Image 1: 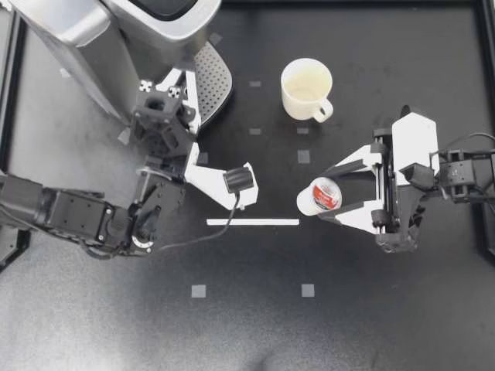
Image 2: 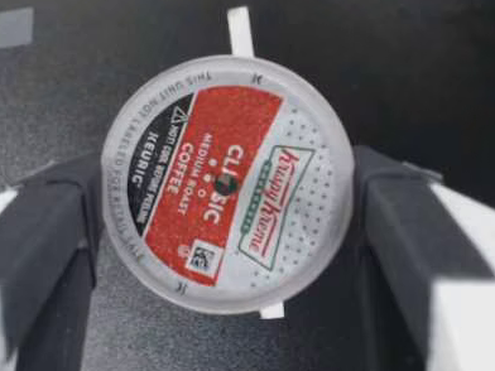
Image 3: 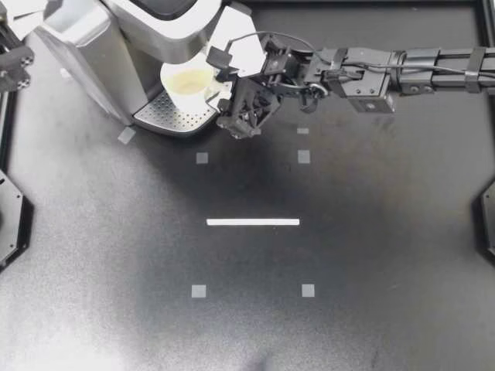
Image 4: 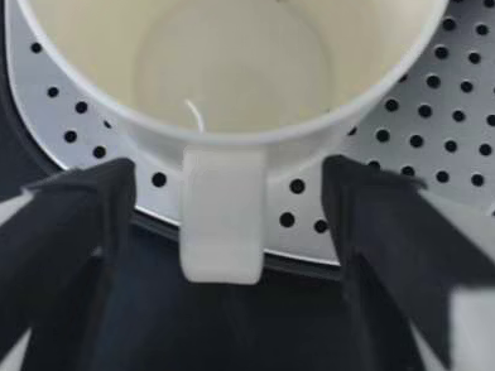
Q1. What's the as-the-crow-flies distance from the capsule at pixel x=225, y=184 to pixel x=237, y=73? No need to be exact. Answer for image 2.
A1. around 17 mm

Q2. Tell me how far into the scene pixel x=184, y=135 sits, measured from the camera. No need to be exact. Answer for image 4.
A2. around 131 mm

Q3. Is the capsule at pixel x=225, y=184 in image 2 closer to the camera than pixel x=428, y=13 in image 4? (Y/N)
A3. Y

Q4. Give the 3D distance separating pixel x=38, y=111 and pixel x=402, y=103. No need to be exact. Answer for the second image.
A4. around 157 mm

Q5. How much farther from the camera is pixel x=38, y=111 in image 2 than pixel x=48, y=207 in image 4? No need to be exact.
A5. 257 mm

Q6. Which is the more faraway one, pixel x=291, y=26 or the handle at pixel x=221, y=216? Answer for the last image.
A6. pixel x=291, y=26

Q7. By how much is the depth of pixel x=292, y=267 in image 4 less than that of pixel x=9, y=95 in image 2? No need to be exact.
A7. 142 mm

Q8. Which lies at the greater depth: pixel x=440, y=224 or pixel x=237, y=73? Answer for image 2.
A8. pixel x=237, y=73

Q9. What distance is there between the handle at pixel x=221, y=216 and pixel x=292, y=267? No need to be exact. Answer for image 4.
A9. around 76 mm

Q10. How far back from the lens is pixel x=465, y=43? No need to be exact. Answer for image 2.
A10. around 342 mm

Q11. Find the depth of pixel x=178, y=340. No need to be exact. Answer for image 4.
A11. around 240 mm

